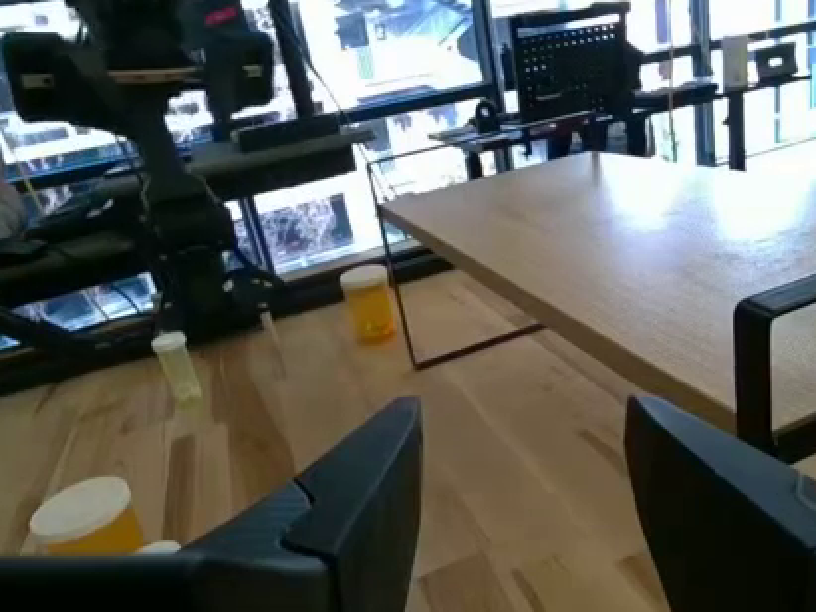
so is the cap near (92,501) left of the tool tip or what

yes

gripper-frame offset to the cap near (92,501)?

0.207 m to the left, 0.151 m down, 0.178 m forward

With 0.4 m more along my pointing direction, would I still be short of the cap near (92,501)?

no

